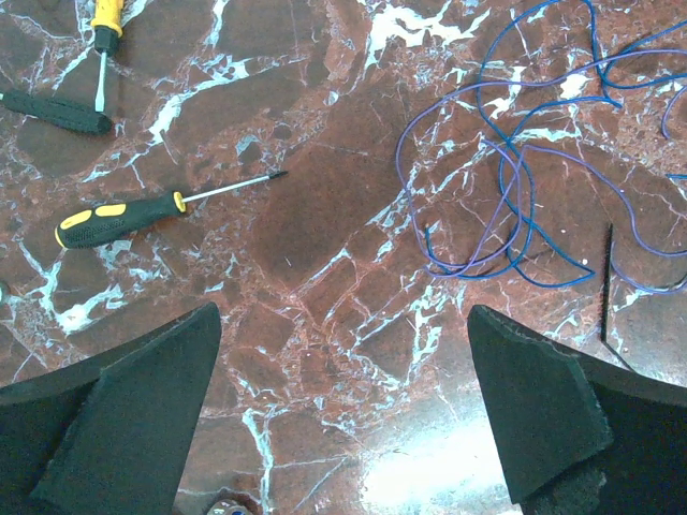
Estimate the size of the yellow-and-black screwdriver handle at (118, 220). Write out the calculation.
Actual span ≈ 8.6 cm
Opposite edges: (55, 238), (184, 202)
Apparent span = √((184 − 55)² + (238 − 202)²) = 134 px
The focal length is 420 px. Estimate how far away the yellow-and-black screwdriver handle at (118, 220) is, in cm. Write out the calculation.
Depth = focal length × actual span ÷ apparent span = 420 × 8.6 ÷ 134 = 27.0 cm
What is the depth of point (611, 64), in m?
0.286
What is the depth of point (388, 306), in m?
0.284
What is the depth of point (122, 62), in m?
0.304
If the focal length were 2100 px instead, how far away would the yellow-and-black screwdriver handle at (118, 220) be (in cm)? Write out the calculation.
Depth = focal length × actual span ÷ apparent span = 2100 × 8.6 ÷ 134 = 134.8 cm
